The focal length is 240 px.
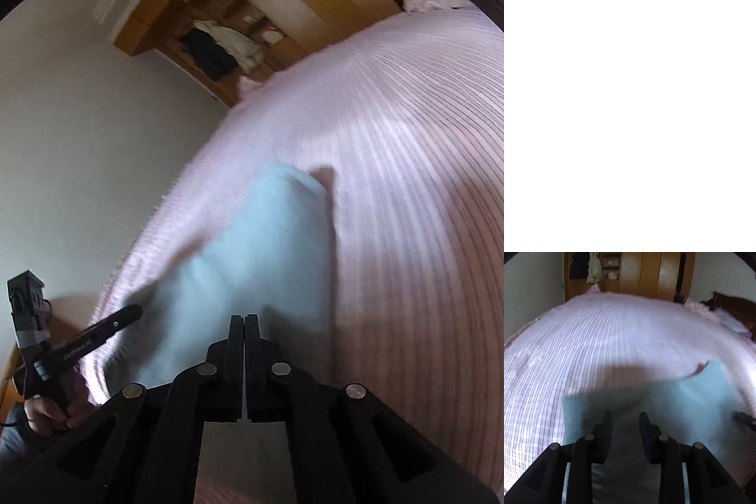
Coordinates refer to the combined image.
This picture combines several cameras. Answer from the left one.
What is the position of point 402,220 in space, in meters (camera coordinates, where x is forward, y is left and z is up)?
(0.127, -0.093, 0.021)

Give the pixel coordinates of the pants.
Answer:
(252, 252)

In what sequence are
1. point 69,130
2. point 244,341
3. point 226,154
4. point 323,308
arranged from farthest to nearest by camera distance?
point 69,130
point 226,154
point 323,308
point 244,341

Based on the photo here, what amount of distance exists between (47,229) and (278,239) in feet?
5.404

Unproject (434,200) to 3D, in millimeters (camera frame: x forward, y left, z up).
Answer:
(113, -112, 33)

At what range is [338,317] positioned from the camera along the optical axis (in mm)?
122

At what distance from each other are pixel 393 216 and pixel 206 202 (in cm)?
33.4

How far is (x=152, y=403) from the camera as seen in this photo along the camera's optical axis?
0.203 ft

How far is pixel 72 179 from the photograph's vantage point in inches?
51.75

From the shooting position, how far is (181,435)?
0.147 feet

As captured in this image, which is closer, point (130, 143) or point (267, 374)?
point (267, 374)

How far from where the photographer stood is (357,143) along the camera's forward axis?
0.199m

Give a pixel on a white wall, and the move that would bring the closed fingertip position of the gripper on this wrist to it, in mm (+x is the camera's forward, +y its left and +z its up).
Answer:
(50, 154), offset (1066, 1475, 789)

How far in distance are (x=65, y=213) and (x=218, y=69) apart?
2393 mm

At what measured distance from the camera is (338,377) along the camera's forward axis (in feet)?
0.330

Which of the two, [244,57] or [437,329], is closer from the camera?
[437,329]

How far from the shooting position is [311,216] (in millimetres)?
171

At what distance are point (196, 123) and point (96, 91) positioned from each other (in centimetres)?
119.2

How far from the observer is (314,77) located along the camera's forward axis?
1.653ft
